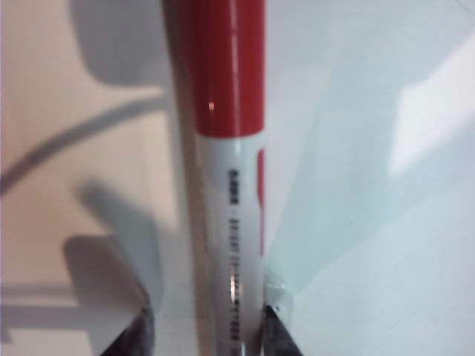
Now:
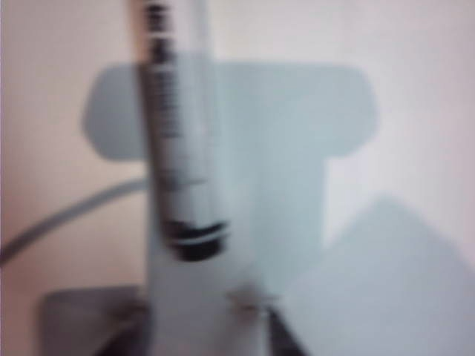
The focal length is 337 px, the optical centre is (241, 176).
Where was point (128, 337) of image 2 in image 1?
on the gripper
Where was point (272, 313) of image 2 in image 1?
on the gripper
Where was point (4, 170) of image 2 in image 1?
out of view
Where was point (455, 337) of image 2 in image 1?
out of view
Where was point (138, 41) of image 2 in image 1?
out of view
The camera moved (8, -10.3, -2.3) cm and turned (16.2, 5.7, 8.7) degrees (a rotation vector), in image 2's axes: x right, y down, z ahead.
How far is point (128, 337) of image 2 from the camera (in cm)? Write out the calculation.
Match in image 1: it moves with the camera, so can't triangulate
Depth ≈ 8.1 cm
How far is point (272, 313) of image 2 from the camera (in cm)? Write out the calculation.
Match in image 1: it moves with the camera, so can't triangulate
Depth ≈ 10.1 cm
